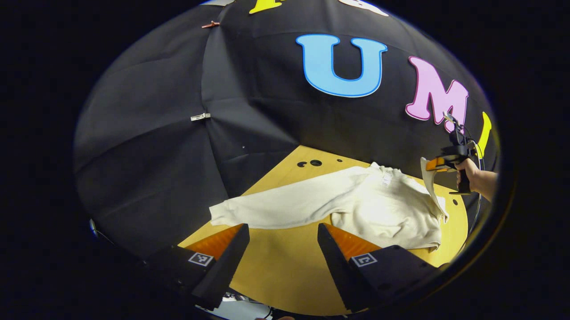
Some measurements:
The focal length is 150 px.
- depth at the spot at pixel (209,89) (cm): 55
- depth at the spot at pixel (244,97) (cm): 65
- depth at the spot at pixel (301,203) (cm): 43
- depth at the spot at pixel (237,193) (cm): 82
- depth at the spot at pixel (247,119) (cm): 70
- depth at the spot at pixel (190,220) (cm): 61
